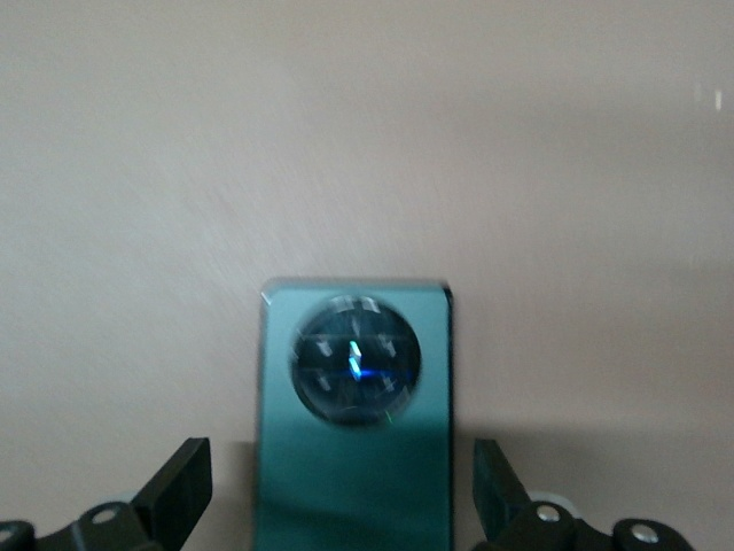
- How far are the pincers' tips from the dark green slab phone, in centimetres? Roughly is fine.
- 1 cm.
